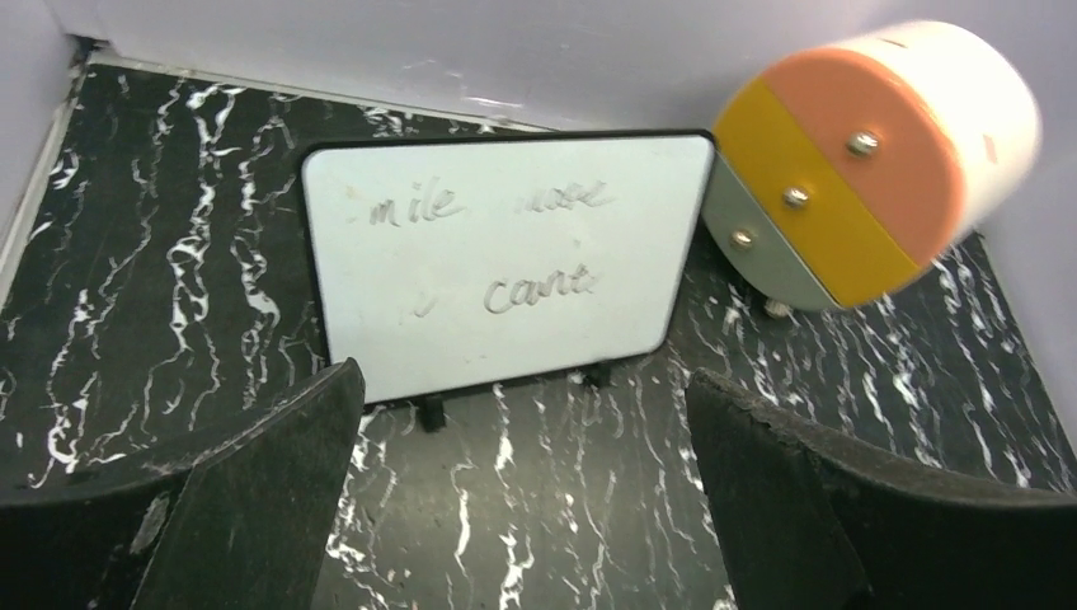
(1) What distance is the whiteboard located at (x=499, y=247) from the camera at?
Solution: Somewhere near 0.391 m.
